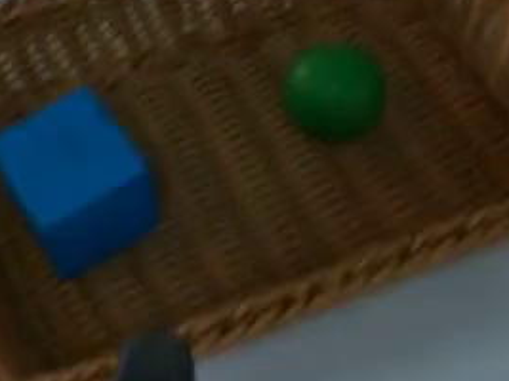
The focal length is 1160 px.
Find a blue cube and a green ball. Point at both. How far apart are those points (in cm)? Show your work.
Blue cube: pixel (73, 170), depth ≈ 46.4 cm
Green ball: pixel (336, 79), depth ≈ 49.8 cm
Difference in the image plane ≈ 11.8 cm
Depth difference = 49.8 - 46.4 = 3.4 cm
Straight-line distance = √(difference in the image plane² + depth difference²) = √(11.8² + 3.4²) = 12.3 cm
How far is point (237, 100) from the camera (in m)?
0.539
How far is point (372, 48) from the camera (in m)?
0.549
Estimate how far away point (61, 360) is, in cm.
47.7
